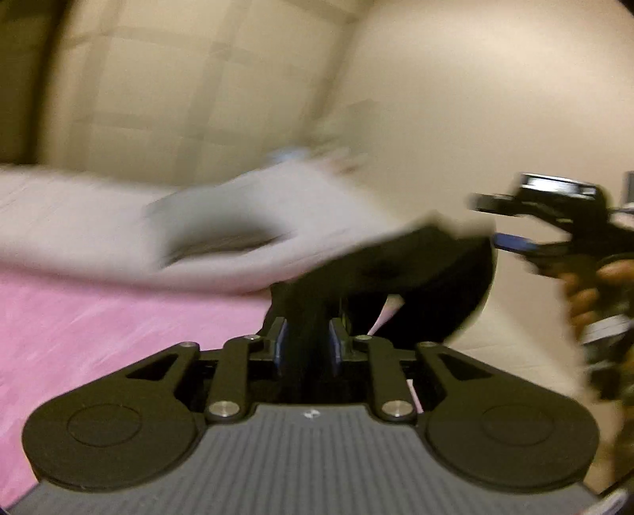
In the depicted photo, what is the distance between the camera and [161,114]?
1.71 meters

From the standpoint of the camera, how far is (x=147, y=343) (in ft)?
2.16

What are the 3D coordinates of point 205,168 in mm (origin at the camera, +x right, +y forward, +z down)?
(-808, 2088, -648)

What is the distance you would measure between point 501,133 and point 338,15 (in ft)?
5.48

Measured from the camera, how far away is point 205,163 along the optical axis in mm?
2064

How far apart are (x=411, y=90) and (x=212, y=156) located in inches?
58.16

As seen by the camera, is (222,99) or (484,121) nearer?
(484,121)

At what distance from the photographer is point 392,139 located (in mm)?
1605

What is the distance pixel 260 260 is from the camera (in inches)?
36.93

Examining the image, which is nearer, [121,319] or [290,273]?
[121,319]

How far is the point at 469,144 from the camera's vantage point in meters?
1.21

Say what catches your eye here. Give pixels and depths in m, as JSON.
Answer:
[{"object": "pink bedspread", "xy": [99, 329], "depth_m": 0.614}, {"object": "white pillow", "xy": [237, 229], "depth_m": 0.939}]

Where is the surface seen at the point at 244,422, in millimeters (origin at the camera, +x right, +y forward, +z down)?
(-15, 57, 37)

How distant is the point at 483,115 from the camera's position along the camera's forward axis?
3.749 ft

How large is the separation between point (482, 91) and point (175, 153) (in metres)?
2.01

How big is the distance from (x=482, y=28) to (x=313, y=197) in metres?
1.41

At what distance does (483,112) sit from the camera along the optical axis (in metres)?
1.14

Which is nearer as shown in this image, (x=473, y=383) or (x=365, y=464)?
(x=365, y=464)
